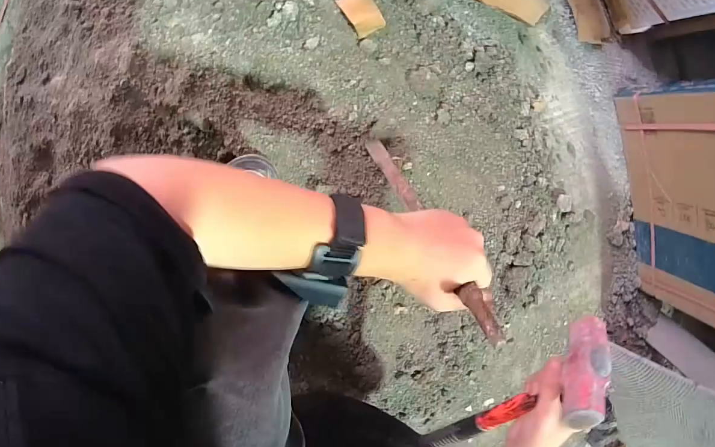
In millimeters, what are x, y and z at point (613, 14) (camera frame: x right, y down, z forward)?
(490, -367, 480)

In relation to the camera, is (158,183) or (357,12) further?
(357,12)

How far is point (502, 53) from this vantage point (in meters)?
0.519

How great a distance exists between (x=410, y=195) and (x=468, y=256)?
13.7 centimetres

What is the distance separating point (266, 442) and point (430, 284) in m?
0.175

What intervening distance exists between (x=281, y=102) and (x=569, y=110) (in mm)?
494

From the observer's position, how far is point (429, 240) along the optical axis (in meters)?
0.279

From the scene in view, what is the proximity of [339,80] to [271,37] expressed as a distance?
0.123 meters

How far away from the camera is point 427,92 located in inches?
21.15

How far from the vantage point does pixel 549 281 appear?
0.637 m

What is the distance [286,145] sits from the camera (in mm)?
532

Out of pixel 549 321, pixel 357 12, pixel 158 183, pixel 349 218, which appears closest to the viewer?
pixel 158 183

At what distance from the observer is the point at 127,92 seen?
1.546 feet

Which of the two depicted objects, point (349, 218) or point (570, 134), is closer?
point (349, 218)

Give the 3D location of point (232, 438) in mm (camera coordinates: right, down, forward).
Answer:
(-56, 104, 147)

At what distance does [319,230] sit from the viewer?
10.03 inches

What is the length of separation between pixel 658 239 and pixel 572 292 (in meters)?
0.213

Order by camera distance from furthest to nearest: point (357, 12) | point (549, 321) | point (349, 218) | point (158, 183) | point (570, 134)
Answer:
point (549, 321), point (570, 134), point (357, 12), point (349, 218), point (158, 183)

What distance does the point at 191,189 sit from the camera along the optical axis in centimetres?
21.0

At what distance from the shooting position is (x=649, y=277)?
0.585m

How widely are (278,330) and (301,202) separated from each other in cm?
8.9

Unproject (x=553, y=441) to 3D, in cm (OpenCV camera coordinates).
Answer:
(18.6, 20.7, 26.5)
